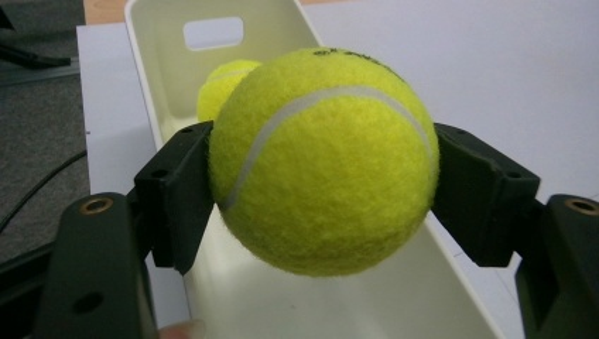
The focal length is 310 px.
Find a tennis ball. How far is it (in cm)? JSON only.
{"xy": [325, 147], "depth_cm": 5.9}
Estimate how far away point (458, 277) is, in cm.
11.9
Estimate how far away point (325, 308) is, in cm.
19.2
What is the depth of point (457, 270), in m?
0.12
